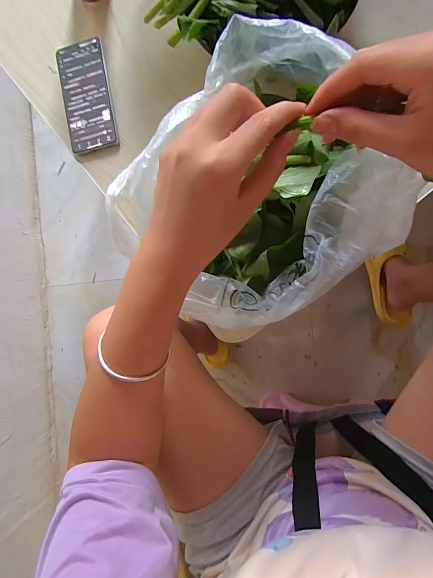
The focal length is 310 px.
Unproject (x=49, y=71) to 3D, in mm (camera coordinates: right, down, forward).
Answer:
(-259, -338, 489)

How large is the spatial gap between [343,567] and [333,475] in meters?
0.168

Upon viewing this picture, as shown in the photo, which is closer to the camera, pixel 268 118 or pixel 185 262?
pixel 268 118

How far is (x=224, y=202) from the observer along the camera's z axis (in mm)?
201

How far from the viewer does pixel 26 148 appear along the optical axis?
95.8 centimetres

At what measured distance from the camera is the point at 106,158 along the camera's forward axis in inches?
18.52

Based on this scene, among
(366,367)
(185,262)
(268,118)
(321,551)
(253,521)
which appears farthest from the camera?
(366,367)

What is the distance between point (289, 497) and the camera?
0.386 m

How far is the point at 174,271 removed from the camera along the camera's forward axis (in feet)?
0.748

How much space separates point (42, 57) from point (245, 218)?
51.3 centimetres

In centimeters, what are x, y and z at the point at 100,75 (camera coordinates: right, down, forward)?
(-17.2, -31.6, 46.5)

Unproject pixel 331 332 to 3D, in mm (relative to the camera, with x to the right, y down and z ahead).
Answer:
(298, 112, 816)

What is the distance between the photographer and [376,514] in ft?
1.116

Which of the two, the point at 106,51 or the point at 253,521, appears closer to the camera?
the point at 253,521

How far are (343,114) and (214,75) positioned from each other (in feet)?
0.535

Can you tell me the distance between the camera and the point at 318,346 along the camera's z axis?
0.819 m

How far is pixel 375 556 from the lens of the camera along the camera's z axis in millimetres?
251

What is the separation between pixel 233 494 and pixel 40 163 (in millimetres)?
1048

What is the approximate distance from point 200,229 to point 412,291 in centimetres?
57.6

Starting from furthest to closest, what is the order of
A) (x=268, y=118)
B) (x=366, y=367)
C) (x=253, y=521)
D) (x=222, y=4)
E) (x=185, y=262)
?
1. (x=366, y=367)
2. (x=253, y=521)
3. (x=222, y=4)
4. (x=185, y=262)
5. (x=268, y=118)

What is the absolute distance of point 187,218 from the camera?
0.208 metres

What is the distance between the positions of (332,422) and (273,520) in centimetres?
23.0

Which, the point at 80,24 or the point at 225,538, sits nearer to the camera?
the point at 225,538
